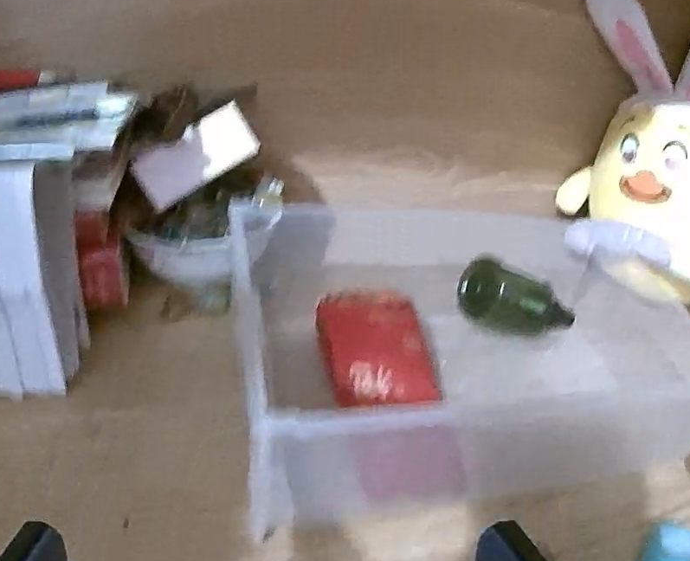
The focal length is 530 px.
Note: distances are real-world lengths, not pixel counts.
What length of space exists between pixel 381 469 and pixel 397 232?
0.532ft

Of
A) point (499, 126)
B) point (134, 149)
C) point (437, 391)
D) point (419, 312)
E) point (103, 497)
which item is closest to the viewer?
point (103, 497)

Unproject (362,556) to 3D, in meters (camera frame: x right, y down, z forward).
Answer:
(0.010, 0.116, 0.205)

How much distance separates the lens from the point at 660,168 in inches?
14.37

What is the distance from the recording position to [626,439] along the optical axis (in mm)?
227

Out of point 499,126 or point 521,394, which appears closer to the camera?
point 521,394

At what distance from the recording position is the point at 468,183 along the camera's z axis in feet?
1.505

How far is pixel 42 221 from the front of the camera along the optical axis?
21.4cm

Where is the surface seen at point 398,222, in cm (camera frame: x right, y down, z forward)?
(3.2, -3.5, 31.4)

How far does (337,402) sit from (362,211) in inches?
4.28

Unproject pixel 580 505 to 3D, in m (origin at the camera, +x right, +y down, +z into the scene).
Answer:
(0.126, 0.109, 0.239)

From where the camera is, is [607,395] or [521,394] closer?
[607,395]

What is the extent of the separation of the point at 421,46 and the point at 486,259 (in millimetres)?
179

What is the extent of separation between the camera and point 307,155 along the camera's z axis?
404 millimetres

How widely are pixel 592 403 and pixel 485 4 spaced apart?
1.047ft

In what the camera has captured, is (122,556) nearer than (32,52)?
Yes

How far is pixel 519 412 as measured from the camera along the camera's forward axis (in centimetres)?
18.8

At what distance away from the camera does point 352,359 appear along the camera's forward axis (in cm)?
27.7

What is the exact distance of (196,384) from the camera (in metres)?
0.278

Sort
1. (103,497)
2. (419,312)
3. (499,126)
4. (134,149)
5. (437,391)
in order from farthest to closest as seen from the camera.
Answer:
(499,126) > (419,312) > (134,149) > (437,391) > (103,497)

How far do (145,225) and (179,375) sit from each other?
0.316ft

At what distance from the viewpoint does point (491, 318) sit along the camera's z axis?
319mm

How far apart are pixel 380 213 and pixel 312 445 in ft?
0.554
